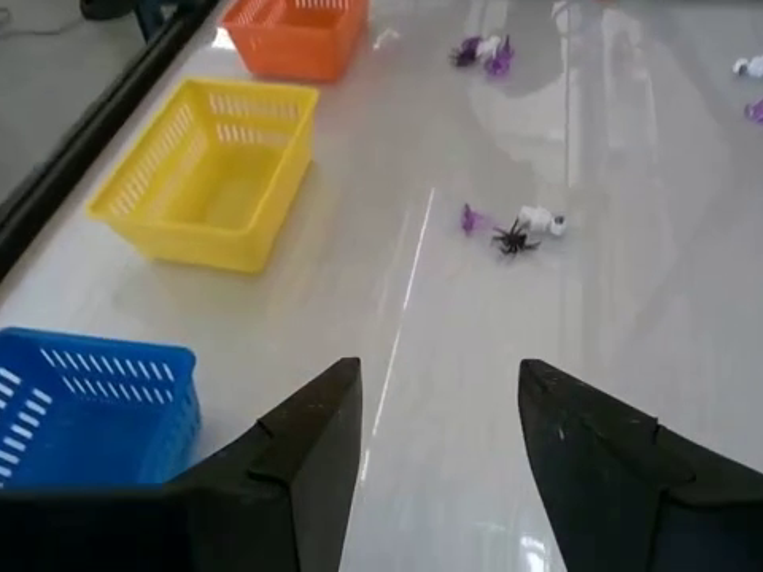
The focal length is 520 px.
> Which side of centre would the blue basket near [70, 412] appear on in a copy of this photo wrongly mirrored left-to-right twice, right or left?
left
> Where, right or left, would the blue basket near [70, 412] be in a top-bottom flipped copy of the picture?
left
